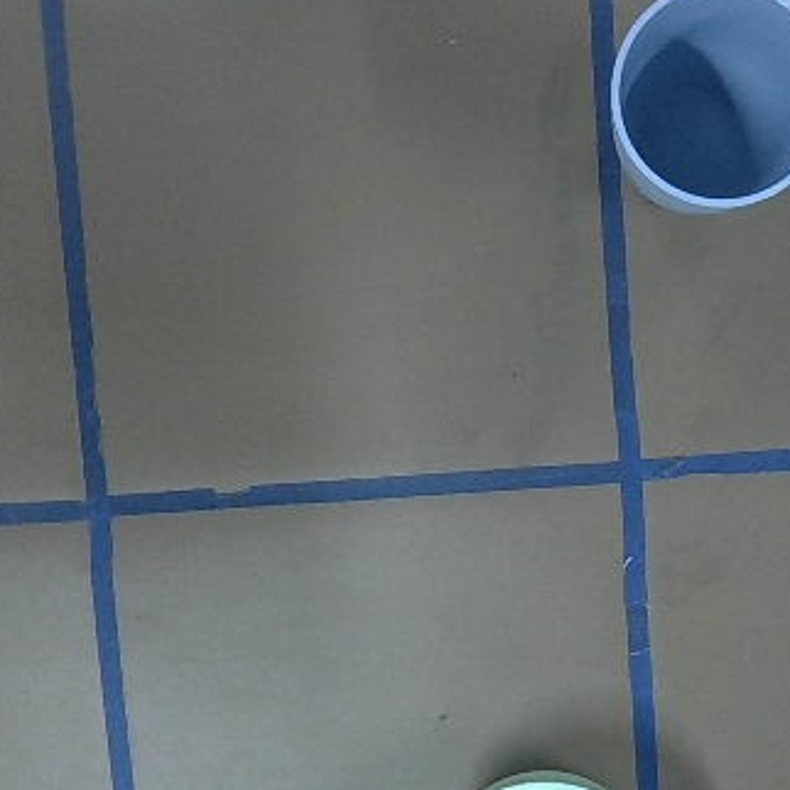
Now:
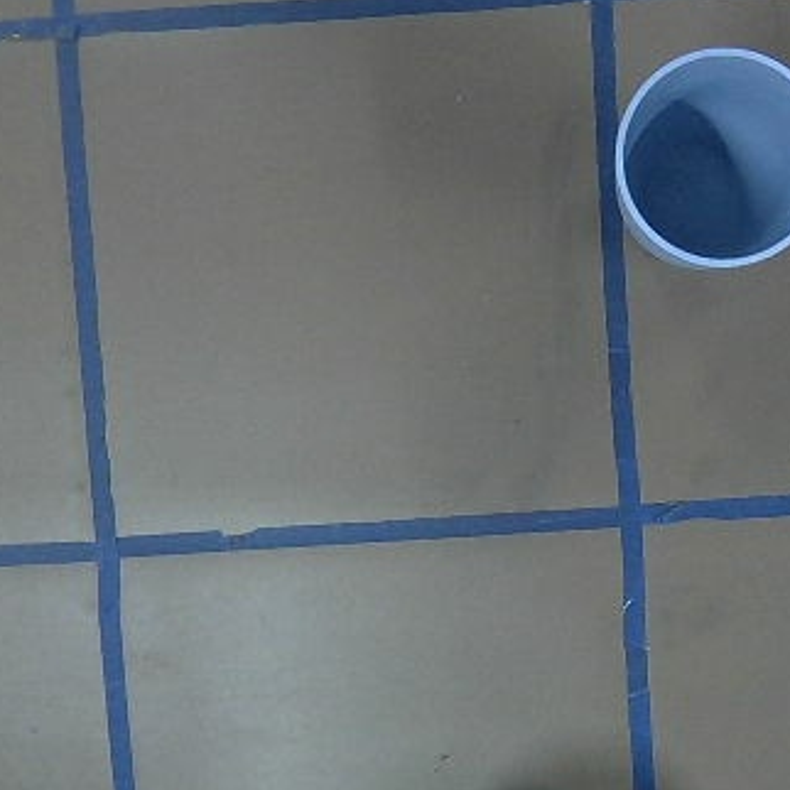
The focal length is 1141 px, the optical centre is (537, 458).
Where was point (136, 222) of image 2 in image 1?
[123, 172]
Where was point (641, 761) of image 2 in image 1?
[643, 721]
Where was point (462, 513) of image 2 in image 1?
[458, 470]
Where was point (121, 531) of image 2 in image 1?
[112, 489]
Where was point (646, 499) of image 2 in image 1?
[646, 454]
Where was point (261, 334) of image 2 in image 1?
[252, 287]
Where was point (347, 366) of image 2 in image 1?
[340, 320]
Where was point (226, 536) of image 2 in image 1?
[219, 494]
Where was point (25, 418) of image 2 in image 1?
[13, 374]
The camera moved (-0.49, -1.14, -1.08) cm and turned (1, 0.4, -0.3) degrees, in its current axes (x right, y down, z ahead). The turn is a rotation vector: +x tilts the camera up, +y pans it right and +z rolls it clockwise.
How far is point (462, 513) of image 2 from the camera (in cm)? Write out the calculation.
Same point in image 1: (458, 470)
Lens distortion: small
Without the rotation = (458, 470) rotated by (-1, -0.4, 0.3) degrees = (450, 489)
Disparity in y = 489 - 513 = -24 px
Pixels from centre = 489 - 458 = 31 px
Depth = (focal length * move down - pixels from centre * move ahead) / disparity = (1141 * (-1.14) - 31 * (-1.08)) / (-24) = (-1300.74 - (-33.48)) / (-24) = -1267.26 / (-24) = 52.8 cm
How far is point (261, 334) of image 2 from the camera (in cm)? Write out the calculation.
Same point in image 1: (252, 287)
Lens distortion: small
Without the rotation = (252, 287) rotated by (-1, -0.4, 0.3) degrees = (245, 306)
Disparity in y = 306 - 334 = -28 px
Pixels from centre = 306 - 458 = -152 px
Depth = (focal length * move down - pixels from centre * move ahead) / disparity = (1141 * (-1.14) - (-152) * (-1.08)) / (-28) = (-1300.74 - 164.16) / (-28) = -1464.9 / (-28) = 52.3 cm
